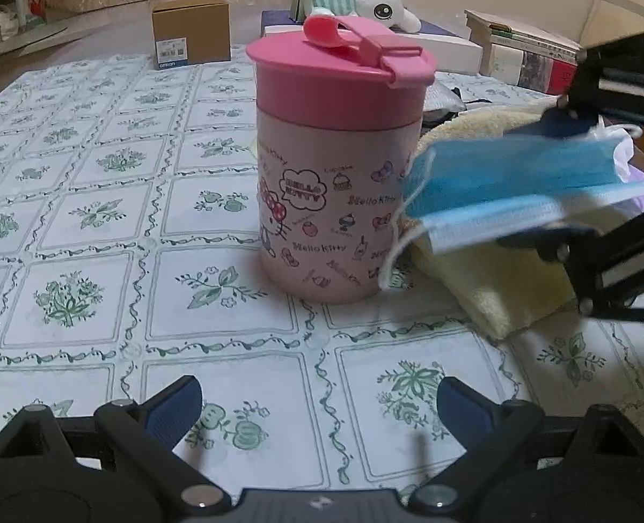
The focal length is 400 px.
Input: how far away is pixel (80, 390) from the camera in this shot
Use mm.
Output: 169 millimetres
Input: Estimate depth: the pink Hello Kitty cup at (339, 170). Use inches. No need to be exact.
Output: 7 inches
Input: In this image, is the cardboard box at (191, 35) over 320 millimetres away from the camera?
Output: Yep
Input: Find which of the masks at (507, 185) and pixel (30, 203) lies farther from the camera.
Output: Pixel (30, 203)
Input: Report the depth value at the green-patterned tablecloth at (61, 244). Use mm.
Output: 243 millimetres
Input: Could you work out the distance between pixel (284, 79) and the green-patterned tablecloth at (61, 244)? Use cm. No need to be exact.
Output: 20 centimetres
